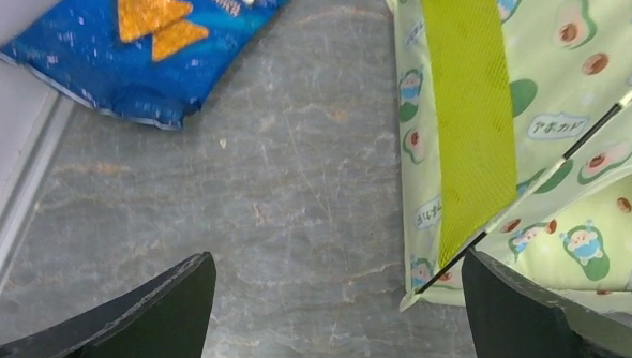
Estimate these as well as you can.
1. What distance separates pixel (521, 193) from the camera? [meters] Format: JSON
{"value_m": 0.320}
2. If I'm looking through this camera, how far away is pixel (512, 330)? [meters] Format: JSON
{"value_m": 0.102}
3. How far away does pixel (521, 8) sit from the point where this was shot? [meters] Format: JSON
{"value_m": 0.392}
4. Tell me how far it is between pixel (394, 198) and pixel (267, 236). [meters] Format: JSON
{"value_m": 0.136}
5. Based on this photo, what's the distance between pixel (521, 8) and pixel (86, 232)? [meters] Format: JSON
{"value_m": 0.438}
6. Estimate how far pixel (512, 330) lies from pixel (83, 83) in the physical scene. [meters] Format: JSON
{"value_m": 0.449}
